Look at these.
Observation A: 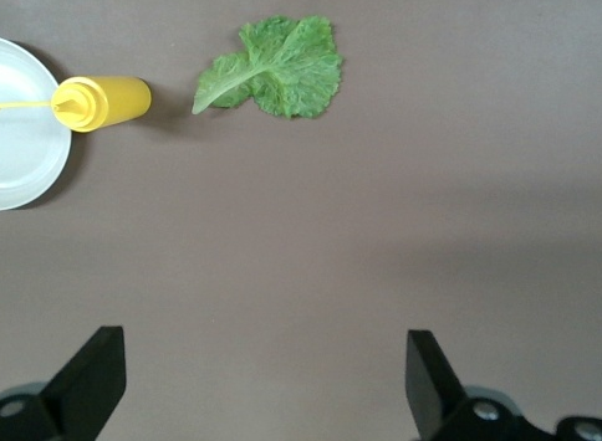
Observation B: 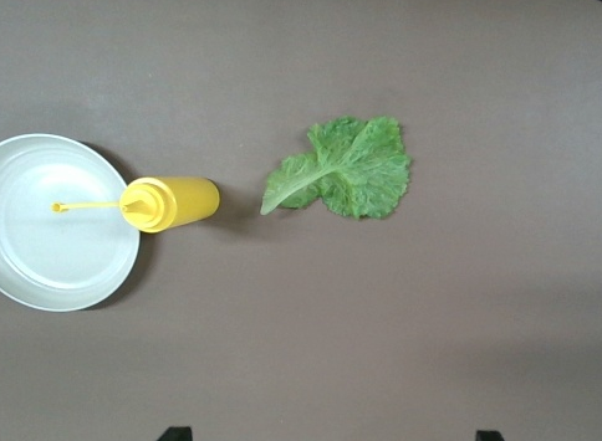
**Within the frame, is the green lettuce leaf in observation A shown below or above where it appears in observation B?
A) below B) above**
B

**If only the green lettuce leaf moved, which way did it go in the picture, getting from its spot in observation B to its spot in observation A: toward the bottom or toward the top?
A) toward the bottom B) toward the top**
B

